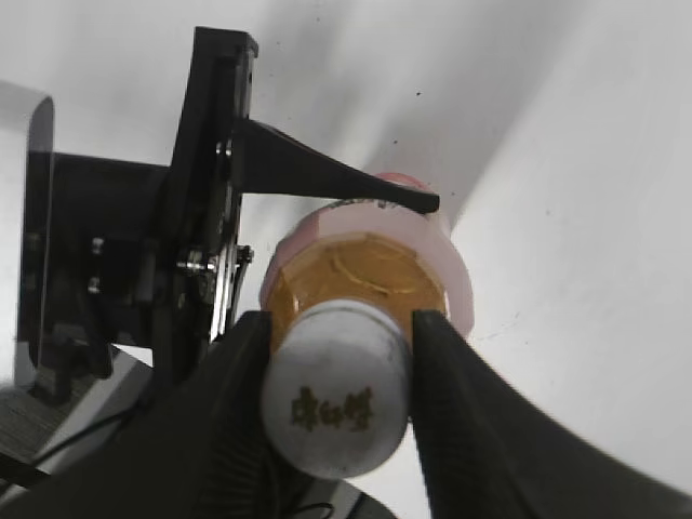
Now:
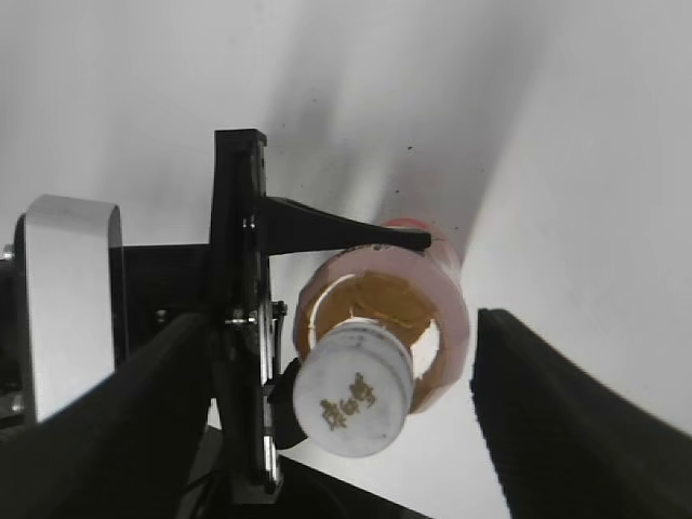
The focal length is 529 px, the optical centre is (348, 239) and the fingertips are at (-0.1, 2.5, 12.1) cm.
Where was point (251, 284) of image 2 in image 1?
[216, 223]
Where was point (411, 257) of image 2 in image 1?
[418, 222]
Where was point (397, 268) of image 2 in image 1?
[403, 234]
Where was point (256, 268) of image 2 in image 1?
[225, 204]
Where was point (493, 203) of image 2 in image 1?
[497, 173]
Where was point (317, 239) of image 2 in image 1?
[306, 182]
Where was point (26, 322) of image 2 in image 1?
out of view
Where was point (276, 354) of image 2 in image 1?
[232, 304]
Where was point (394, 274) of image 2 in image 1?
[399, 240]
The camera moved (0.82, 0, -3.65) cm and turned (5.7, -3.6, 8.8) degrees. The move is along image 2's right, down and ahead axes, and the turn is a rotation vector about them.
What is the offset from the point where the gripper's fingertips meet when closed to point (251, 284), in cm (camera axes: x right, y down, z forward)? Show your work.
Same point in image 1: (216, 223)
Lens distortion: small
Corrected for the turn = (216, 223) rotated by (-5.7, 3.6, -8.8) degrees = (253, 293)
Disparity in y = 293 - 284 = 9 px, too small to triangulate
Estimated depth ≈ 21.5 cm
Right of the camera = (x - centre x) * depth / focal length = (251 - 348) * 21.5 / 529 = -3.9 cm
Down from the camera = (y - centre y) * depth / focal length = (284 - 239) * 21.5 / 529 = 1.8 cm
From the fingertips = (right, down, depth) - fingertips = (-3.9, 1.8, 21.5) - (-0.1, 2.5, 12.1) = (-3.8, -0.7, 9.4) cm
Between the fingers? no
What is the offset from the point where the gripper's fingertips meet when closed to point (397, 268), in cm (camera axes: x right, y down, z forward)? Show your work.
Same point in image 1: (403, 234)
Lens distortion: small
Corrected for the turn = (403, 234) rotated by (-5.7, 3.6, -8.8) degrees = (440, 276)
Disparity in x = 440 - 397 = 43 px
Pixels from centre = 440 - 348 = 92 px
Depth = (focal length * move right - pixels from centre * move ahead) / disparity = (529 * 0.82 - 92 * (-3.65)) / 43 = (433.78 - (-335.8)) / 43 = 769.58 / 43 = 17.9 cm
Right of the camera = (x - centre x) * depth / focal length = (397 - 348) * 17.9 / 529 = 1.7 cm
Down from the camera = (y - centre y) * depth / focal length = (268 - 239) * 17.9 / 529 = 1.0 cm
From the fingertips = (right, down, depth) - fingertips = (1.7, 1.0, 17.9) - (-0.1, 2.5, 12.1) = (1.8, -1.5, 5.8) cm
Between the fingers? no
